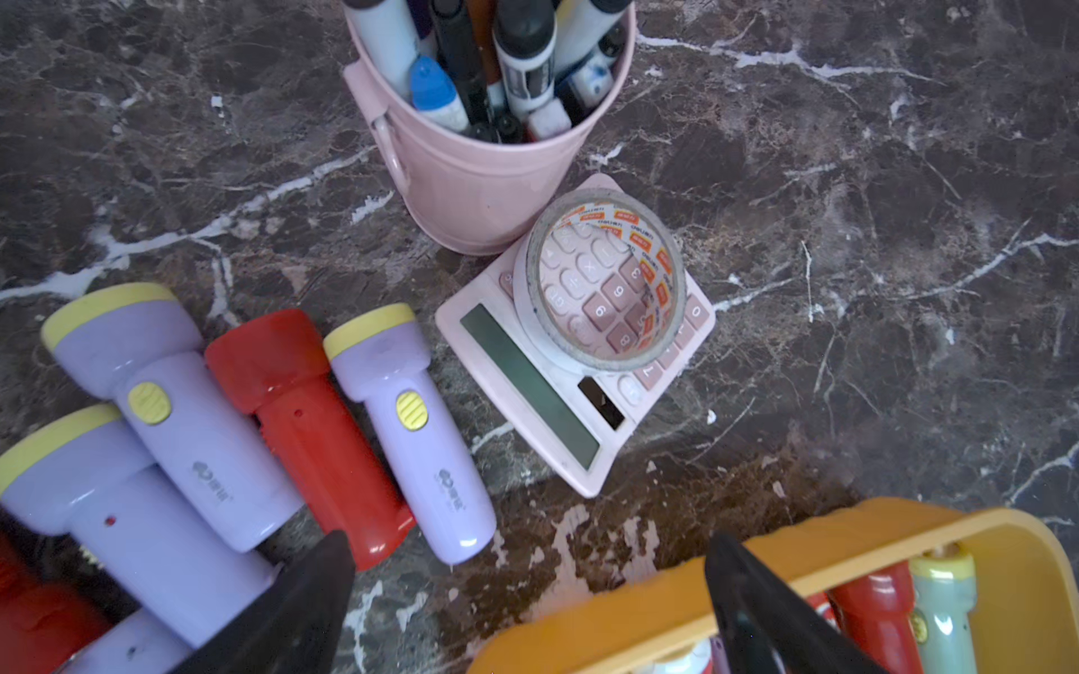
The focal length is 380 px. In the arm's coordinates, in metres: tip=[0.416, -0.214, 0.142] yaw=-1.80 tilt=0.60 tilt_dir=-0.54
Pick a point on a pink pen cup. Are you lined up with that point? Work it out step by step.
Pink pen cup: pixel (477, 188)
Spot straight below the gripper: (484, 449)
Error right in the picture ≈ -0.011 m
Error up in the picture ≈ 0.107 m
Picture right, in the arm's axes = (cos(yaw), sin(yaw)) = (cos(-1.80), sin(-1.80)) = (-0.227, -0.974)
Picture up, in the arm's axes = (-sin(yaw), cos(yaw)) = (0.974, -0.227)
Move = error right * picture right + error up * picture up = -0.011 * (-0.227, -0.974) + 0.107 * (0.974, -0.227) = (0.107, -0.014) m
Target = tip + move = (0.416, -0.214) + (0.107, -0.014) = (0.523, -0.228) m
Distance to move = sqrt(0.107^2 + (-0.014)^2) = 0.108 m
Lined up (within 0.02 m)? 0.108 >= 0.02, so no
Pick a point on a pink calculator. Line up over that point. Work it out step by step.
Pink calculator: pixel (575, 408)
Spot straight below the gripper: (484, 449)
Error right in the picture ≈ 0.045 m
Error up in the picture ≈ 0.024 m
Picture right, in the arm's axes = (cos(yaw), sin(yaw)) = (cos(-1.80), sin(-1.80)) = (-0.227, -0.974)
Picture up, in the arm's axes = (-sin(yaw), cos(yaw)) = (0.974, -0.227)
Move = error right * picture right + error up * picture up = 0.045 * (-0.227, -0.974) + 0.024 * (0.974, -0.227) = (0.013, -0.049) m
Target = tip + move = (0.416, -0.214) + (0.013, -0.049) = (0.429, -0.263) m
Distance to move = sqrt(0.013^2 + (-0.049)^2) = 0.051 m
Lined up already (within 0.02 m)? 0.051 >= 0.02, so no
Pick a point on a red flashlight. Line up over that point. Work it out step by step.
Red flashlight: pixel (267, 361)
Spot straight below the gripper: (484, 449)
Error right in the picture ≈ -0.099 m
Error up in the picture ≈ 0.048 m
Picture right, in the arm's axes = (cos(yaw), sin(yaw)) = (cos(-1.80), sin(-1.80)) = (-0.227, -0.974)
Picture up, in the arm's axes = (-sin(yaw), cos(yaw)) = (0.974, -0.227)
Move = error right * picture right + error up * picture up = -0.099 * (-0.227, -0.974) + 0.048 * (0.974, -0.227) = (0.069, 0.086) m
Target = tip + move = (0.416, -0.214) + (0.069, 0.086) = (0.485, -0.128) m
Distance to move = sqrt(0.069^2 + 0.086^2) = 0.110 m
Lined up already (within 0.02 m)? 0.110 >= 0.02, so no
